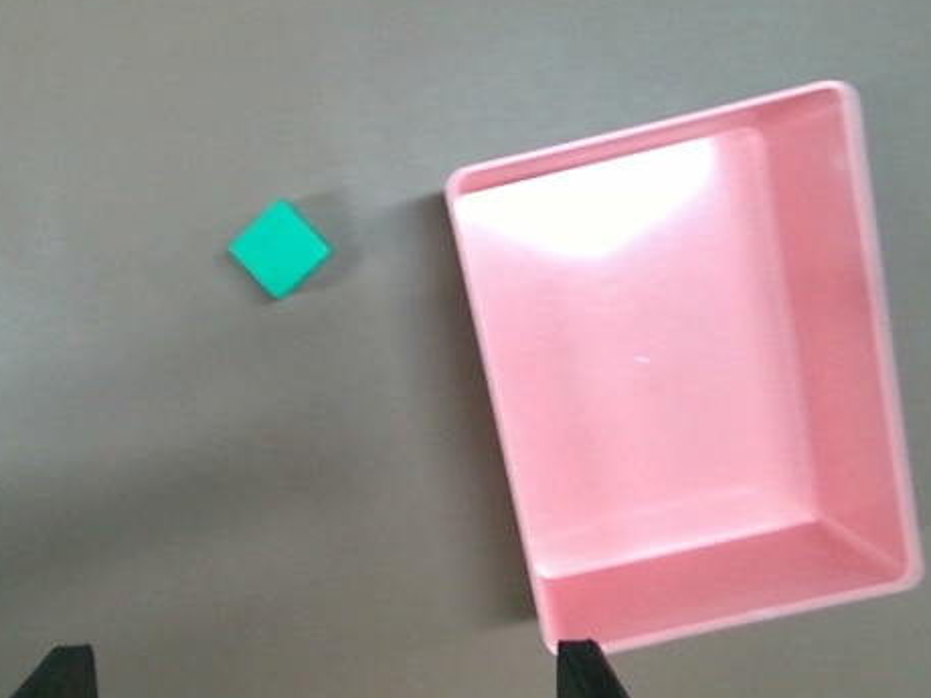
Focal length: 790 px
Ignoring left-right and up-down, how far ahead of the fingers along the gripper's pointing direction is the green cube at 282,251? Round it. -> 15 in.
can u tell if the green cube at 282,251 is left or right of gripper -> Left.
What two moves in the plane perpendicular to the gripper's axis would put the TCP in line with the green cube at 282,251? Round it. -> Left: 2 in and up: 4 in.
